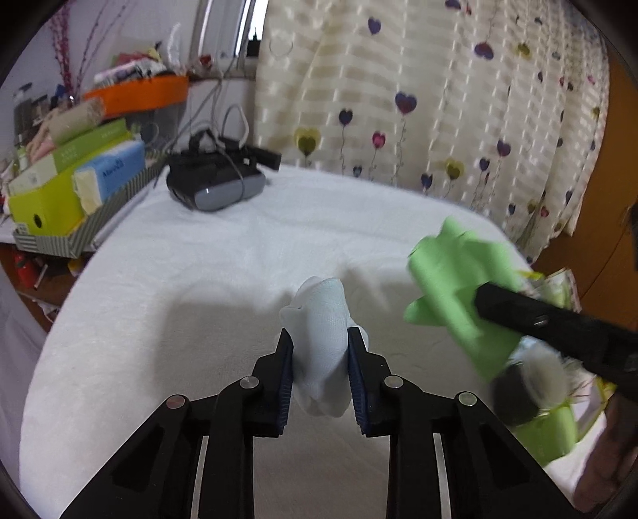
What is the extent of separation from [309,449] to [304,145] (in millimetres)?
585

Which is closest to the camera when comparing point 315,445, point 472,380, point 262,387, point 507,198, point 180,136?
point 262,387

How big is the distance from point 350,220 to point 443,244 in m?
0.23

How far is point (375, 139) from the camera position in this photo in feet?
1.89

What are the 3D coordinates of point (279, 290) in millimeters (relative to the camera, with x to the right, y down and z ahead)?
(-36, 18, 228)

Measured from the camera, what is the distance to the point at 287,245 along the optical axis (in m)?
0.28

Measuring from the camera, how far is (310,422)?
0.477ft

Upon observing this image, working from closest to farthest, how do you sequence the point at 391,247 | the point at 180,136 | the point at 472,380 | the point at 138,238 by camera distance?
the point at 472,380 < the point at 138,238 < the point at 391,247 < the point at 180,136

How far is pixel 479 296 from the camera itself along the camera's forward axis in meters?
0.10

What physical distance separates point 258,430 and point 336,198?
376 mm

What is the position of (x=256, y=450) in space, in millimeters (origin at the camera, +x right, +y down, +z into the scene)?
(-40, 114, 123)

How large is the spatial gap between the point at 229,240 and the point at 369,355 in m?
0.22

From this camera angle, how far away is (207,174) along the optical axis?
0.28 meters

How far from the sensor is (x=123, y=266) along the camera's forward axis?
20.4 centimetres

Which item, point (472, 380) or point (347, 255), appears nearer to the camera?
point (472, 380)

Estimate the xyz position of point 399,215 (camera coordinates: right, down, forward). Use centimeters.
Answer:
(13.8, -9.5, 39.6)

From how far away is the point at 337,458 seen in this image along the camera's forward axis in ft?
0.42

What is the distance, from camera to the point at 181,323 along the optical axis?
0.18 meters

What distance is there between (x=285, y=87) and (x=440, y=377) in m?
0.56

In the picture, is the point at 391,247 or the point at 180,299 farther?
the point at 391,247

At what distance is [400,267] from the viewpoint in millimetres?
291

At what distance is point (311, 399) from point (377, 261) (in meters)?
0.21

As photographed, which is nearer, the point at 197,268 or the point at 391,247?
the point at 197,268
